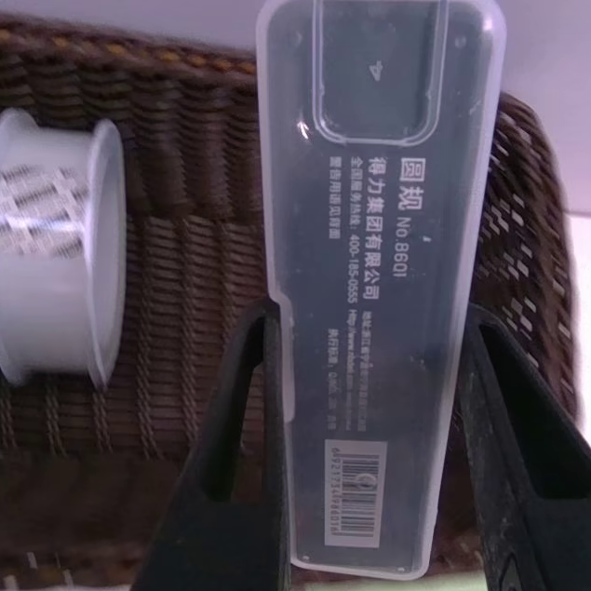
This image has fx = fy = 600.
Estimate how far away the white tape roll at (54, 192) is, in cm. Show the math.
True size ≈ 9.1 cm
Edge pixels: (46, 372), (56, 130)
Size in pixels = √((56 - 46)² + (372 - 130)²) = 242 px
Distance = focal length × true size / size in pixels = 600 × 9.1 / 242 = 22.6 cm
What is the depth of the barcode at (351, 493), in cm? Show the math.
True size ≈ 1.5 cm
Edge pixels: (326, 492), (382, 495)
Size in pixels = √((382 - 326)² + (495 - 492)²) = 56 px
Distance = focal length × true size / size in pixels = 600 × 1.5 / 56 = 16.1 cm
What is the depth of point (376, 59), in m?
0.110
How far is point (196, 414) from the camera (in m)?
0.302
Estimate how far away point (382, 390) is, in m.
0.144
